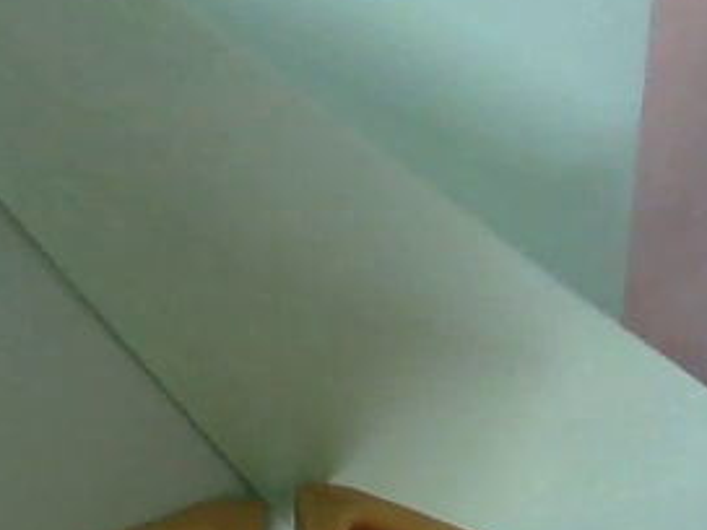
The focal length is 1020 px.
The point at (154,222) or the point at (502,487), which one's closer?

point at (154,222)

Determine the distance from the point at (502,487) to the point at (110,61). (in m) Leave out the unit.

0.050

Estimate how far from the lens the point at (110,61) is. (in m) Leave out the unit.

0.061

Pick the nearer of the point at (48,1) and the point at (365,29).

point at (48,1)

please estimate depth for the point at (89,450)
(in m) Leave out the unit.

0.072

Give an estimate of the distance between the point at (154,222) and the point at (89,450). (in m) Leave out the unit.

0.017

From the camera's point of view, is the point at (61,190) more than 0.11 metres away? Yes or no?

no

